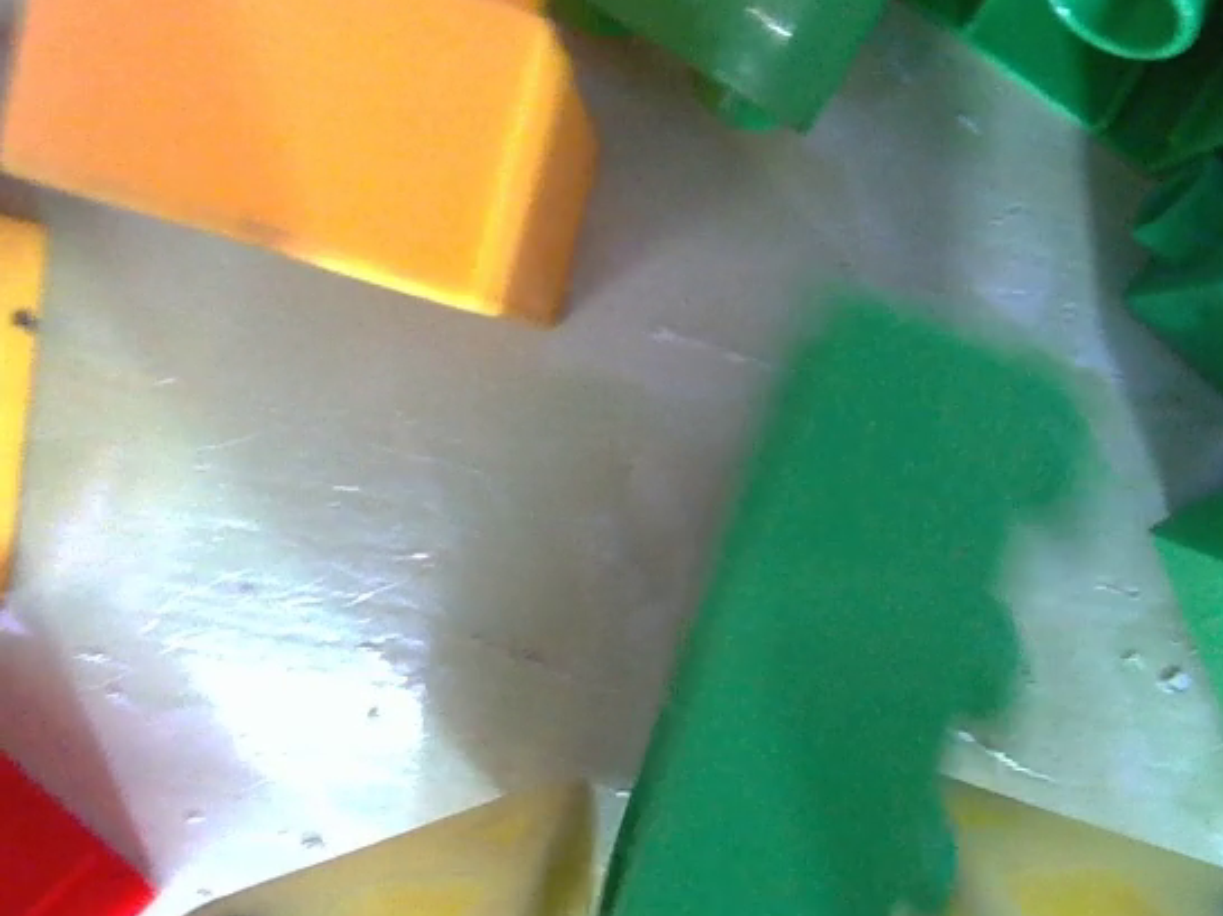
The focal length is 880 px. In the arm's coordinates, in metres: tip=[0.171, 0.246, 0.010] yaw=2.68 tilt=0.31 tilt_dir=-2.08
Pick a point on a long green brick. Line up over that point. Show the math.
Long green brick: at (841, 675)
Going straight down, the gripper lands at: (739, 817)
Offset right in the picture ≈ 0.008 m
Offset up in the picture ≈ 0.022 m
Picture right, in the arm's axes = (cos(yaw), sin(yaw)) = (cos(2.68), sin(2.68)) = (-0.895, 0.445)
Picture up, in the arm's axes = (-sin(yaw), cos(yaw)) = (-0.445, -0.895)
Move = offset right × picture right + offset up × picture up = 0.008 × (-0.895, 0.445) + 0.022 × (-0.445, -0.895) = (-0.017, -0.016) m
New position = tip + move = (0.171, 0.246) + (-0.017, -0.016) = (0.154, 0.230) m
Length of the move = √((-0.017)² + (-0.016)²) = 0.023 m
Lined up before moving (within 0.02 m)? 0.023 ≥ 0.02, so no
